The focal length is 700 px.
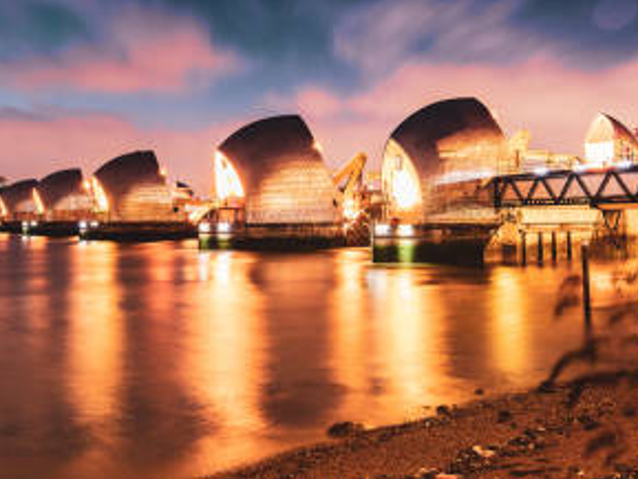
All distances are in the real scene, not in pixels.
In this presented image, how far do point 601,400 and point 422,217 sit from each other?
156 ft

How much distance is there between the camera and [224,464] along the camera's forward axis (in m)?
9.05

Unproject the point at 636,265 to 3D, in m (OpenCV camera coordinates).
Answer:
(1.64, 0.12, 3.86)

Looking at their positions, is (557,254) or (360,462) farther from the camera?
(557,254)

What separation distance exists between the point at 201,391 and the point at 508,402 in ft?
17.6

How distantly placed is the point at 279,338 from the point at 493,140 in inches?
1750

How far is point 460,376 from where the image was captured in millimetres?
14273

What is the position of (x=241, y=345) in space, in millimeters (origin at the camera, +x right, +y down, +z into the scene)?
(-2027, 2678, 18103)

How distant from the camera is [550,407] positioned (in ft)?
35.8

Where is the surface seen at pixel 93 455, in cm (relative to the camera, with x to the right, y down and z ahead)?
(-301, 286, 936)

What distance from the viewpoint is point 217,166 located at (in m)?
72.0

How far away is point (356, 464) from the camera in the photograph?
27.6 feet

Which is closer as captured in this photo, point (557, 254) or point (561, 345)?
point (561, 345)

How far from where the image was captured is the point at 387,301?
87.9 feet

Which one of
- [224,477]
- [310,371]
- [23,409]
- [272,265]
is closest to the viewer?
[224,477]

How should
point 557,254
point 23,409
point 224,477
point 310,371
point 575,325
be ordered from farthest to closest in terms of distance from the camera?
point 557,254 > point 575,325 > point 310,371 > point 23,409 > point 224,477

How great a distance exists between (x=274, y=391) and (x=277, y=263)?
35.1 meters

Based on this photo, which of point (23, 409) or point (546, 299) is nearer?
point (23, 409)

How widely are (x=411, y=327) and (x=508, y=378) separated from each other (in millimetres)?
6453

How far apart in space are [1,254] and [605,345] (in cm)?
5772

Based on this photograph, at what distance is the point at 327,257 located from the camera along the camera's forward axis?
5484 cm

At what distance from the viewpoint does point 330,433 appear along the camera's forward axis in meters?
10.3

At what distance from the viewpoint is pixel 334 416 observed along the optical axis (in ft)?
37.4
